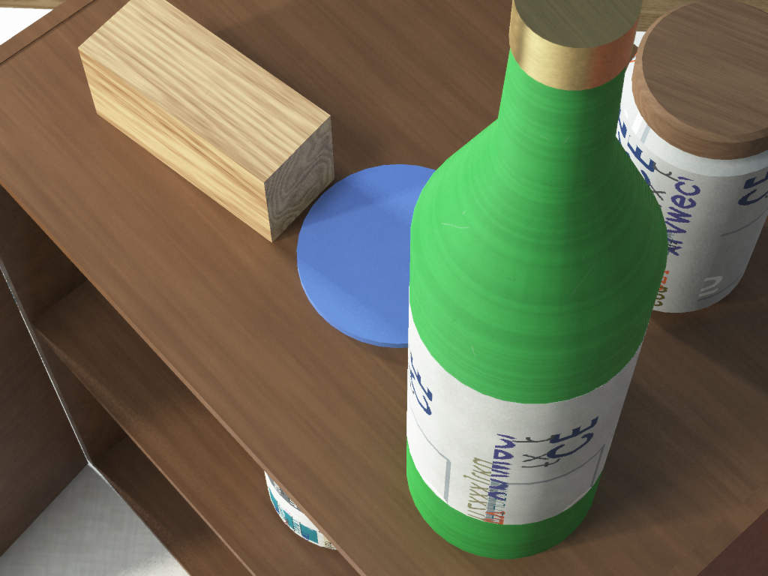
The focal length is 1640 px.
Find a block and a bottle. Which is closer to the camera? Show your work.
Block: pixel (210, 113), depth ≈ 66.7 cm
Bottle: pixel (531, 291), depth ≈ 45.2 cm
Compare the depths: 45.2 < 66.7
Answer: bottle
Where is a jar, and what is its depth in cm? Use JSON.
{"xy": [702, 142], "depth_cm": 56.5}
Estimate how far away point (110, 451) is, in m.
1.11
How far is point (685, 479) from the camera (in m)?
0.65
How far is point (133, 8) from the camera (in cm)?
69.1
